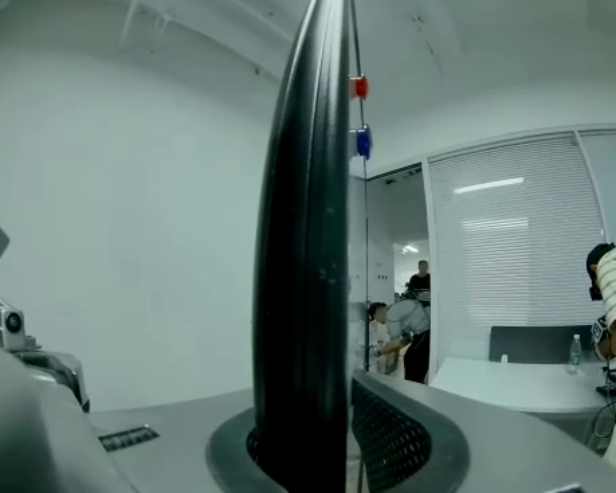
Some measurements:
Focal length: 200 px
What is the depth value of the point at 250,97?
The camera is 175.4cm from the point at 250,97.
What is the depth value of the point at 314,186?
The camera is 6.3cm from the point at 314,186.
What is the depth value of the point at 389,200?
The camera is 210.7cm from the point at 389,200.
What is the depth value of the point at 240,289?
The camera is 145.1cm from the point at 240,289.
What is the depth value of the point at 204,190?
The camera is 141.2cm from the point at 204,190.
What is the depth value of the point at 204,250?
The camera is 135.0cm from the point at 204,250.
